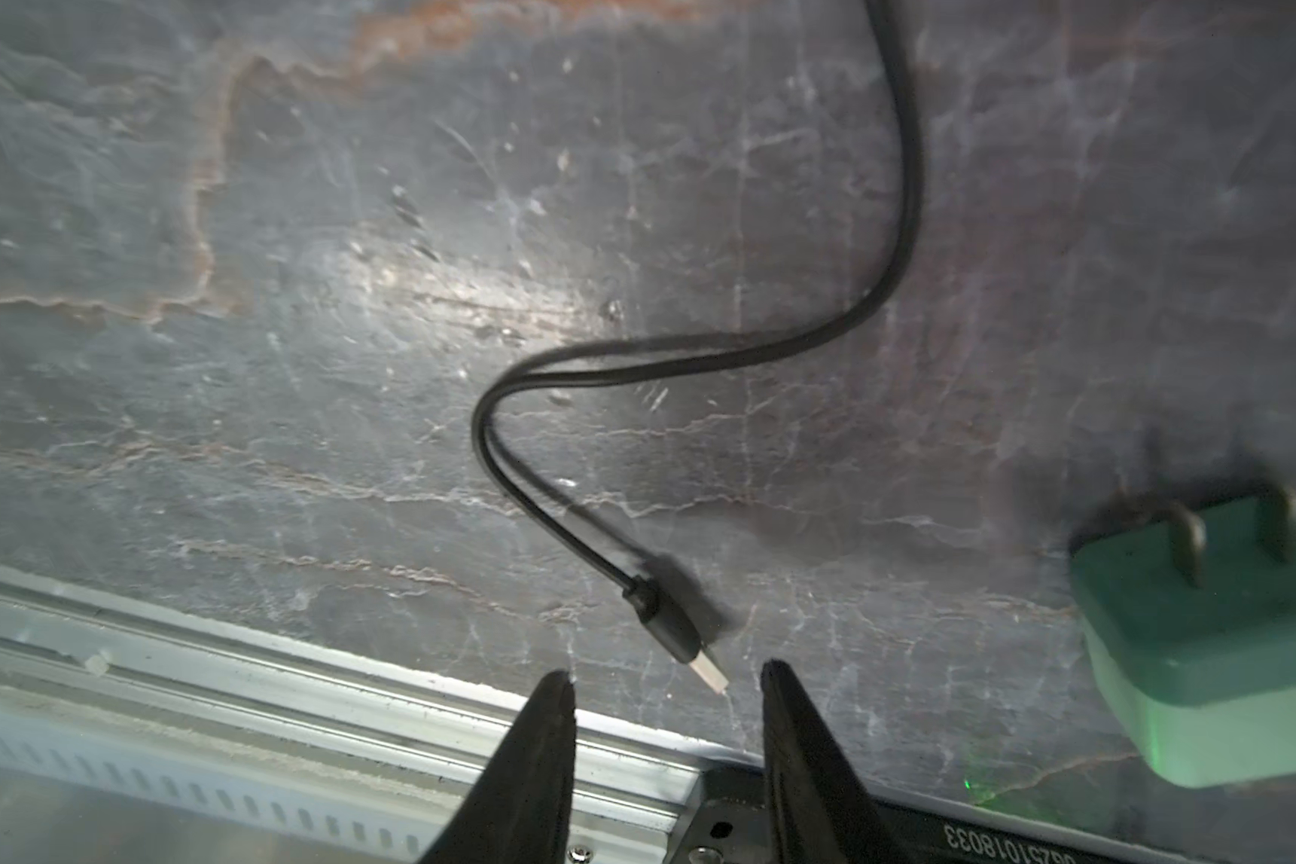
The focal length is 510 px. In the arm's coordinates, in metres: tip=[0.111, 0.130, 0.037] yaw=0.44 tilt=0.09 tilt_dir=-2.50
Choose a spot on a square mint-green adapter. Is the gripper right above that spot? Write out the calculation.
Square mint-green adapter: at (1240, 602)
Going straight down, the gripper lands at: (678, 593)
Offset right in the picture ≈ 0.100 m
Offset up in the picture ≈ 0.024 m
Picture right, in the arm's axes = (cos(yaw), sin(yaw)) = (cos(0.44), sin(0.44)) = (0.905, 0.426)
Picture up, in the arm's axes = (-sin(yaw), cos(yaw)) = (-0.426, 0.905)
Move = offset right × picture right + offset up × picture up = 0.100 × (0.905, 0.426) + 0.024 × (-0.426, 0.905) = (0.080, 0.064) m
New position = tip + move = (0.111, 0.130) + (0.080, 0.064) = (0.191, 0.194) m
Length of the move = √(0.080² + 0.064²) = 0.102 m
Lined up (within 0.02 m)? 0.102 ≥ 0.02, so no
